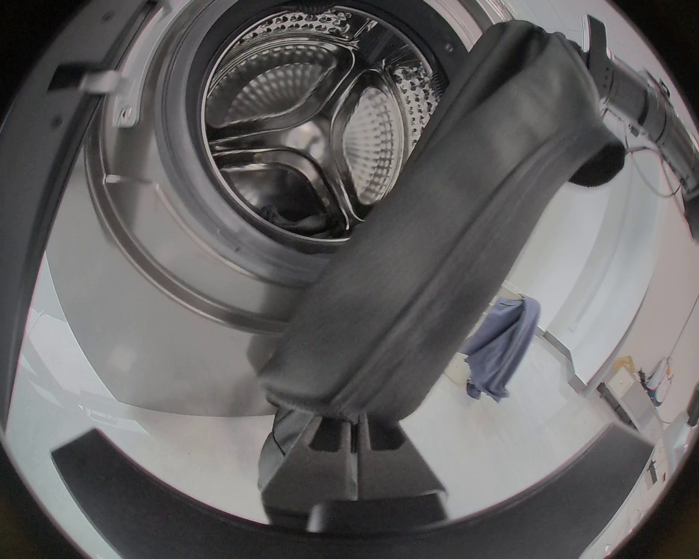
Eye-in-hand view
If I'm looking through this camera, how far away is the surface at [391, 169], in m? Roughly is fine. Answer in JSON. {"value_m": 0.45}
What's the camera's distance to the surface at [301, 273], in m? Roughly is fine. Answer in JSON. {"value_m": 0.17}
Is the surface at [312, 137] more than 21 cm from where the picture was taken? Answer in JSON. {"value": true}
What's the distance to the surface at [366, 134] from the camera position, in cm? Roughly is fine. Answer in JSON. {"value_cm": 38}
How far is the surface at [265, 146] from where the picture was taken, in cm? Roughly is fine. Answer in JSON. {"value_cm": 31}
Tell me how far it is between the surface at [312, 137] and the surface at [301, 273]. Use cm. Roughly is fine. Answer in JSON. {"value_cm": 32}
